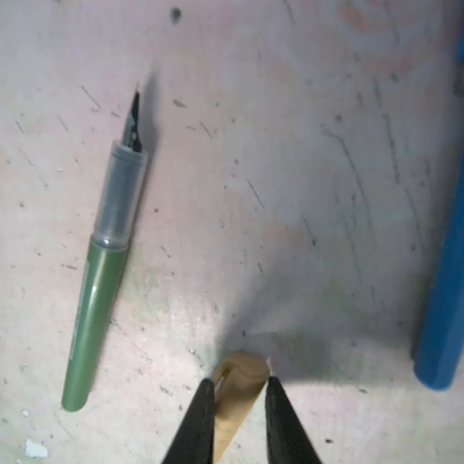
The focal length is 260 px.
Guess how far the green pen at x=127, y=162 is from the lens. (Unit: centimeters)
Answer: The green pen at x=127, y=162 sits about 7.6 cm away.
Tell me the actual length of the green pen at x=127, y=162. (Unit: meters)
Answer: Looks like 0.116 m.
